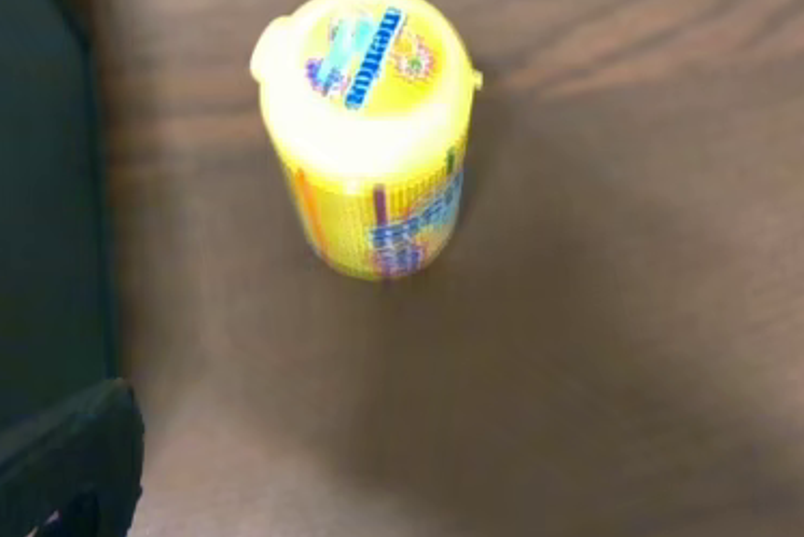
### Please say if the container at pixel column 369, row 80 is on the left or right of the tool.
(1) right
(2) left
2

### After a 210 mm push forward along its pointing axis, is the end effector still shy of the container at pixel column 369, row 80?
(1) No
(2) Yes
1

